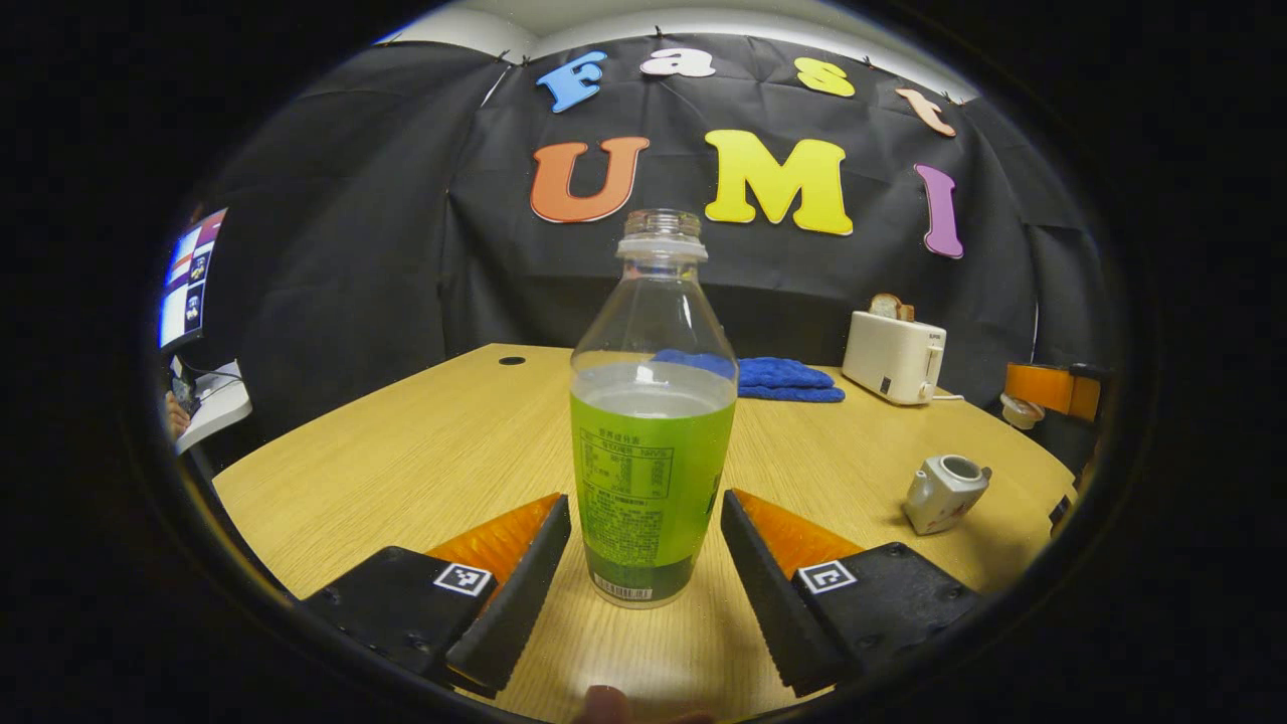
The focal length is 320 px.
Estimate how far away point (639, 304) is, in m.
0.10
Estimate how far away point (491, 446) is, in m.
0.28
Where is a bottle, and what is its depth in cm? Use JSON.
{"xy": [655, 360], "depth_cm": 9.7}
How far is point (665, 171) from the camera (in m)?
0.59
